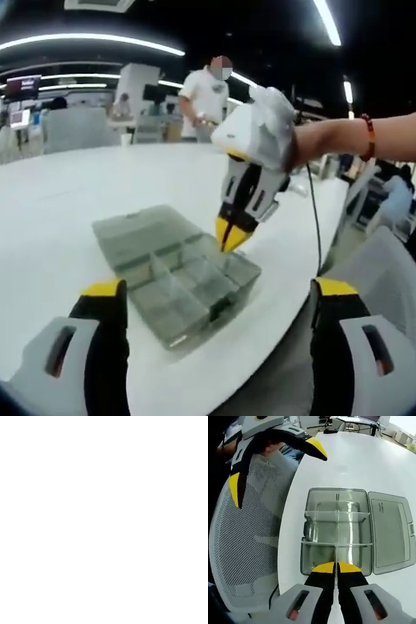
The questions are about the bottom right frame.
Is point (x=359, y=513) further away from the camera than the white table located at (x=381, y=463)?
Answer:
No.
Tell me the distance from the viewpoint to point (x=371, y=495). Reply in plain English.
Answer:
The camera is 15.5 centimeters from point (x=371, y=495).
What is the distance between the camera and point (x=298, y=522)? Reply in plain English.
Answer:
I'd say 21.3 centimeters.
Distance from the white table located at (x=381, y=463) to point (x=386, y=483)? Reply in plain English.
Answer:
Approximately 11.6 centimeters.
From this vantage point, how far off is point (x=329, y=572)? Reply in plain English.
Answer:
7.7 centimeters from the camera.
